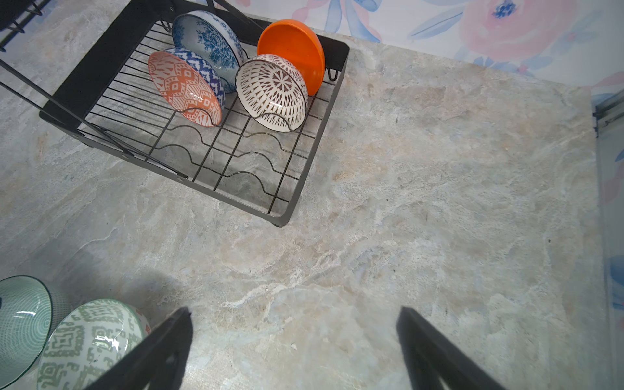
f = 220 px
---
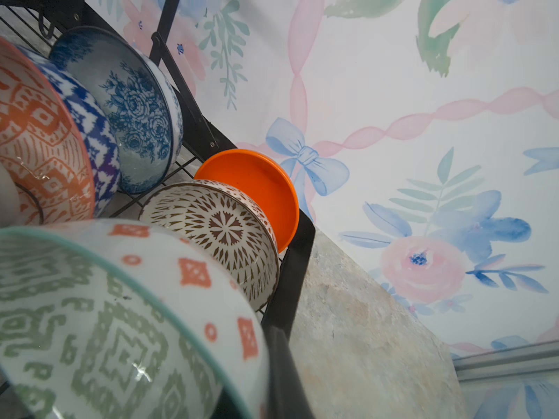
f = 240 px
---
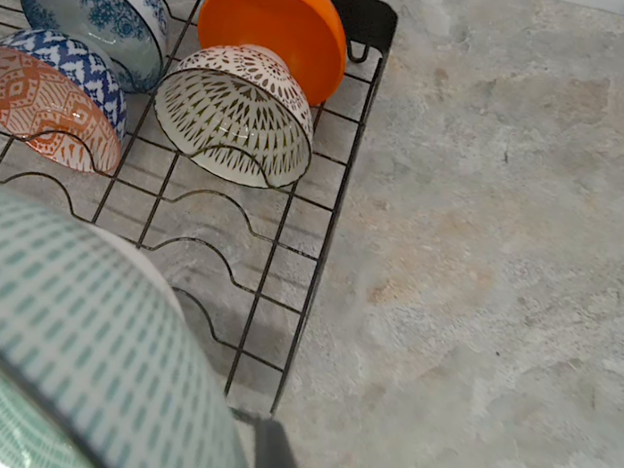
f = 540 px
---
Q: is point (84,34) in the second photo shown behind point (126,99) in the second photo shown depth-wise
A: no
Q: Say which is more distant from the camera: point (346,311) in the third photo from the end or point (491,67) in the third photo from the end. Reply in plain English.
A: Point (491,67) in the third photo from the end lies farther out.
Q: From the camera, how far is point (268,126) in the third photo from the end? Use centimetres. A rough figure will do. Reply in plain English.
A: It's 37 cm away.
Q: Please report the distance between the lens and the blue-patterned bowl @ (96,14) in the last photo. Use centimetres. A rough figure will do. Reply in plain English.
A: Maybe 40 cm.
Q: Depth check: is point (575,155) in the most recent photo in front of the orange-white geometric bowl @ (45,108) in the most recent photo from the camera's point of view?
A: no
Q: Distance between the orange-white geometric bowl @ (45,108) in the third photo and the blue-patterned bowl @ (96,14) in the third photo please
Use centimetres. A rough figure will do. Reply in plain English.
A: Best guess: 9 cm.
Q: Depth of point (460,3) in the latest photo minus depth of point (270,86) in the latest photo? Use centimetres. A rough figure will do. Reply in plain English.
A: Point (460,3) in the latest photo is 17 cm farther back.
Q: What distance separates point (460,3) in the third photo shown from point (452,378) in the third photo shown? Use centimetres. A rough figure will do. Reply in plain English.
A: Best guess: 29 cm.
